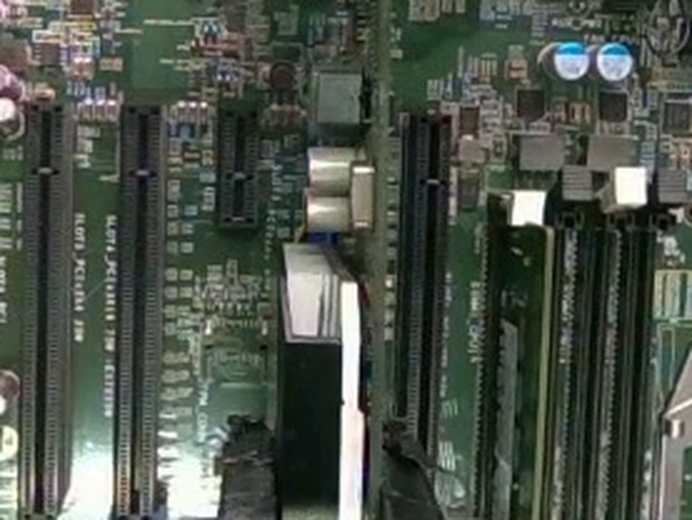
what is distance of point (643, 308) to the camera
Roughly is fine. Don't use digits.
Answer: Twenty-three centimetres.
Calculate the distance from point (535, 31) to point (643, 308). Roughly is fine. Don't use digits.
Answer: Seven centimetres.
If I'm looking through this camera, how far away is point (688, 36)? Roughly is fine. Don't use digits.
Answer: Twenty-two centimetres.
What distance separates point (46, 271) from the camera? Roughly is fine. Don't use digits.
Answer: Twenty-one centimetres.
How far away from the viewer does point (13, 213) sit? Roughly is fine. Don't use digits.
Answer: Twenty-one centimetres.
